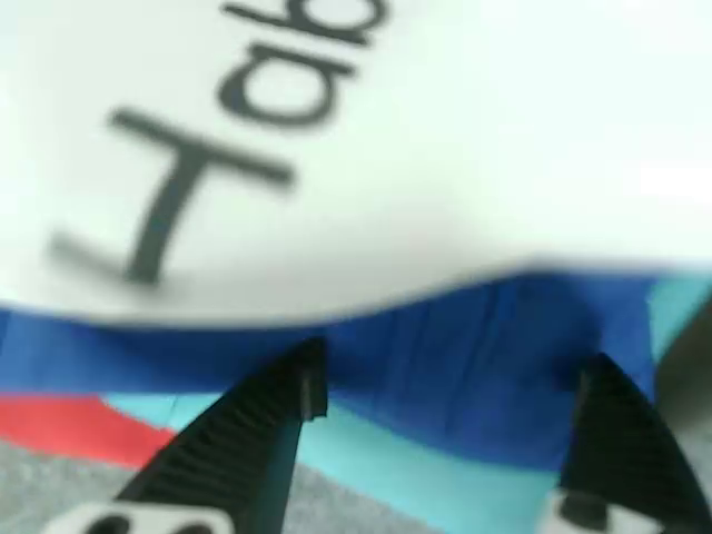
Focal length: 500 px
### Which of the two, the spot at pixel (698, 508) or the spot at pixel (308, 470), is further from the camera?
spot at pixel (308, 470)

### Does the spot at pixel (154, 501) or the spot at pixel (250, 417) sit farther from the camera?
spot at pixel (250, 417)

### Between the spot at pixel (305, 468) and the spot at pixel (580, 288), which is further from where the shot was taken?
spot at pixel (305, 468)

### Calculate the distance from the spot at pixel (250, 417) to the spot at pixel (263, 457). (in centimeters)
1.1

